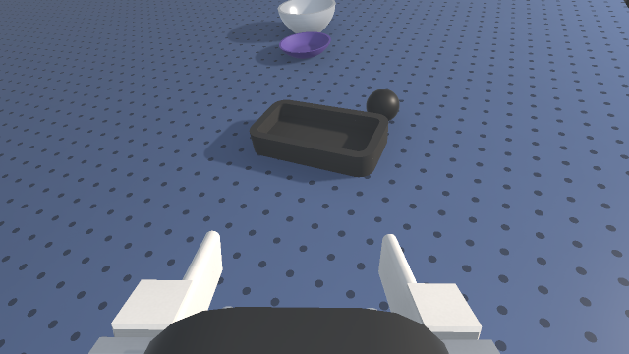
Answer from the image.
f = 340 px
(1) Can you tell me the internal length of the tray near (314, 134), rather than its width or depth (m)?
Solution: 0.111
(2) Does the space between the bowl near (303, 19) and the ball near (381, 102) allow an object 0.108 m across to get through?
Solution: Yep
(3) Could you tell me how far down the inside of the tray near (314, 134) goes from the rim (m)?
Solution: 0.015
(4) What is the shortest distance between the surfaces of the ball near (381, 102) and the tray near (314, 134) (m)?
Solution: 0.007
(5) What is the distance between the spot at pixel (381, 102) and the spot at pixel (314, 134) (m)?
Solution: 0.075
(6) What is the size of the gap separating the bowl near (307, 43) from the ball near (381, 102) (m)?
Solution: 0.155
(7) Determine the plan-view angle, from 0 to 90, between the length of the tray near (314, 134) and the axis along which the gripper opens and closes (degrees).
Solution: 25
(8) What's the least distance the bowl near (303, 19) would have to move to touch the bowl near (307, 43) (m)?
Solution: 0.011
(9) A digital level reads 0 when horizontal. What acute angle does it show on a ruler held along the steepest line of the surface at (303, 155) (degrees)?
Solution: 90
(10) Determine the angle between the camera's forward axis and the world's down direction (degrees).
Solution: 47
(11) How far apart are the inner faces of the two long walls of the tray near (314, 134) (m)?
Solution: 0.054
